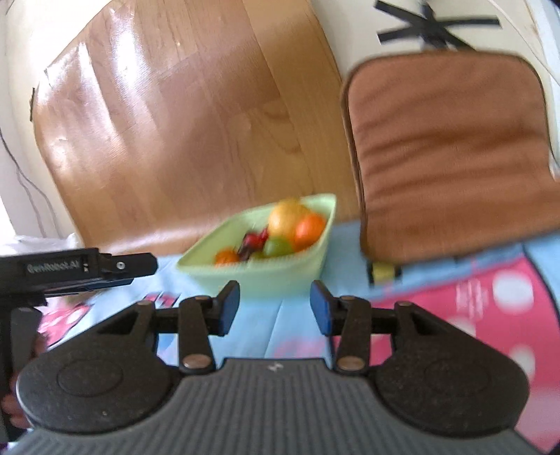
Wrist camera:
- depth of the surface at (246,223)
Use m.
- 0.397 metres.
- What depth does the camera see the surface at (455,46) at (m)?
- 0.236 metres.
- How far away from the viewer does the surface at (120,63) sit (m)?
- 0.344 metres.
